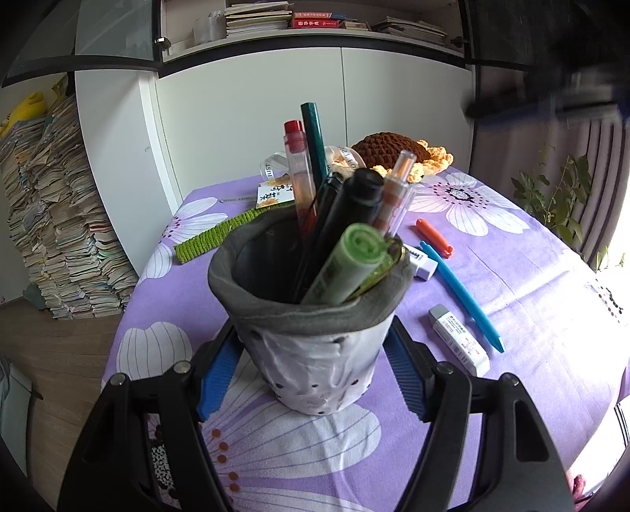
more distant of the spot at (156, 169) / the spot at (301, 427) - the spot at (156, 169)
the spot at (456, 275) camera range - 20.1 centimeters
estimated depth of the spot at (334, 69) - 51.5 centimeters
